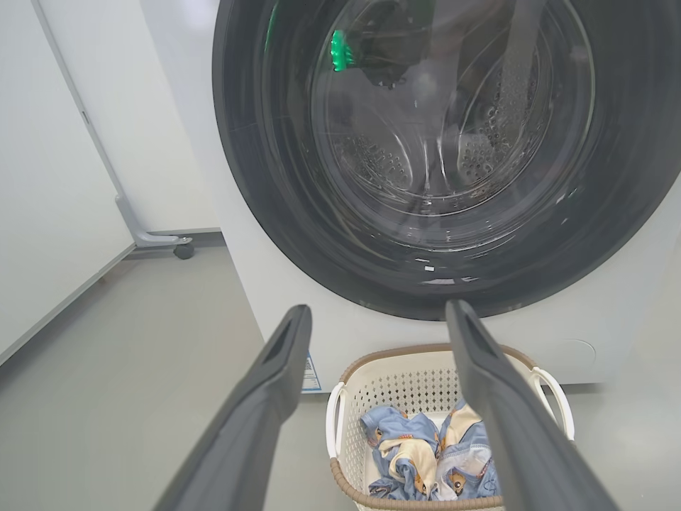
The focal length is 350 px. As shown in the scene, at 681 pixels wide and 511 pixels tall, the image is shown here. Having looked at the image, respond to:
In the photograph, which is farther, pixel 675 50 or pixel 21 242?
pixel 21 242

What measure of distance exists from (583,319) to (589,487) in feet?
1.730

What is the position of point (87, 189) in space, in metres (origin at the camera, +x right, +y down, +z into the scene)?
(-0.723, -0.189, 1.048)

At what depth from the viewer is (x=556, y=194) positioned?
400mm

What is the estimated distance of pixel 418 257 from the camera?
1.478ft

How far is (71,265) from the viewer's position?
0.982 m

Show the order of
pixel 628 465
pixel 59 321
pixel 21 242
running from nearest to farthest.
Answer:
pixel 628 465 < pixel 21 242 < pixel 59 321

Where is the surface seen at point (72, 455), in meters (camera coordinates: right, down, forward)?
(-0.478, 0.355, 0.621)

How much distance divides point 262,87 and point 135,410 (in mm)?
657

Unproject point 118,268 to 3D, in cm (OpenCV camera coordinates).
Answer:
(-75.7, 4.6, 123.8)

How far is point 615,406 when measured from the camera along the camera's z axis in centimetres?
53.5

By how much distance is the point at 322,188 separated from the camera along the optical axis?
438 mm

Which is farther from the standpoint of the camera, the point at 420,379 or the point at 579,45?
the point at 420,379

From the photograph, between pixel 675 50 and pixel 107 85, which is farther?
pixel 107 85

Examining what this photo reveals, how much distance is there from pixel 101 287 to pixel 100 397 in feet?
1.682

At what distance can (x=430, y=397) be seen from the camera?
1.838 feet

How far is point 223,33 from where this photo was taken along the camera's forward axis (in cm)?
34.2

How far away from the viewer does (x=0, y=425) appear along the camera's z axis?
70.3cm

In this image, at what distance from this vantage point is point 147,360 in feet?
2.660

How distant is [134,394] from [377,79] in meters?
0.748

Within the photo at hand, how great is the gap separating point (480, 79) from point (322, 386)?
526 millimetres

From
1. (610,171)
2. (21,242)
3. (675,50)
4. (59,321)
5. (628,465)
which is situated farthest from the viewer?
(59,321)

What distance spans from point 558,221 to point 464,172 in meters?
0.129
